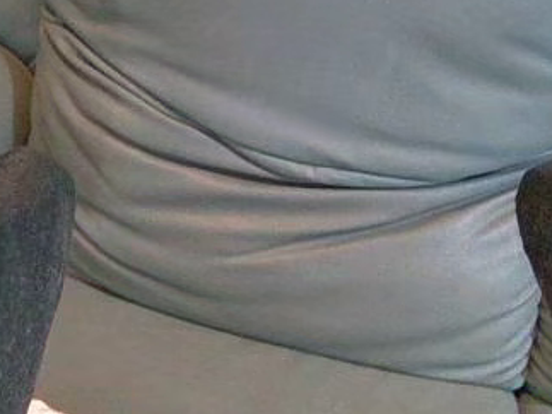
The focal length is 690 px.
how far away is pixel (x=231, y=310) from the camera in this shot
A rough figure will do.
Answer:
632 millimetres
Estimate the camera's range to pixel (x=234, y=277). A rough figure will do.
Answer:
622 millimetres
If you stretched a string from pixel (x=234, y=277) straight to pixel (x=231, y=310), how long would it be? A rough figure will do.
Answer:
31 millimetres
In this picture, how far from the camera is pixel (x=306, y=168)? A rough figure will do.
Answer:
597 millimetres
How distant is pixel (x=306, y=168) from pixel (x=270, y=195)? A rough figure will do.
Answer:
40 millimetres
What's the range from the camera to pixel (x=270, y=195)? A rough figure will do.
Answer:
606 millimetres
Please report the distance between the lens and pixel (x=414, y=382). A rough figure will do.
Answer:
641 millimetres
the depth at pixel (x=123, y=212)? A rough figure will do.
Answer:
627 millimetres
